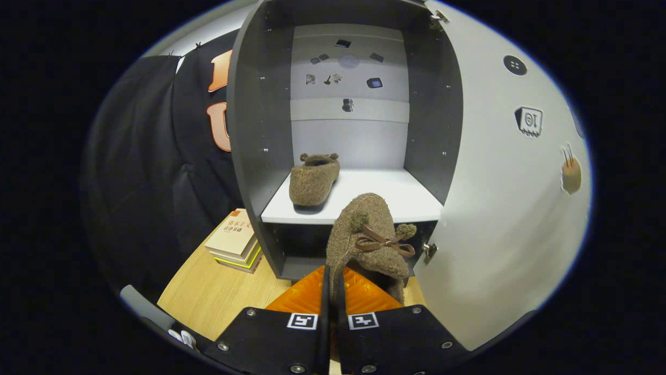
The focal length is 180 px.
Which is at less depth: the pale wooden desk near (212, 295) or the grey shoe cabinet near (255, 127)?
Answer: the grey shoe cabinet
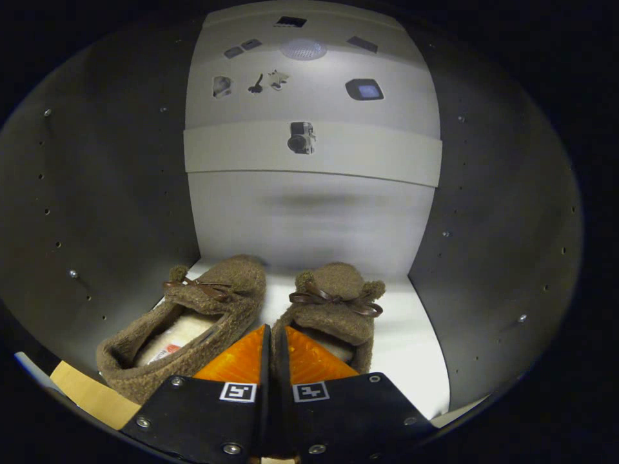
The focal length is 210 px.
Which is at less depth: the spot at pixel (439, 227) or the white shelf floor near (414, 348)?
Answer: the white shelf floor near (414, 348)
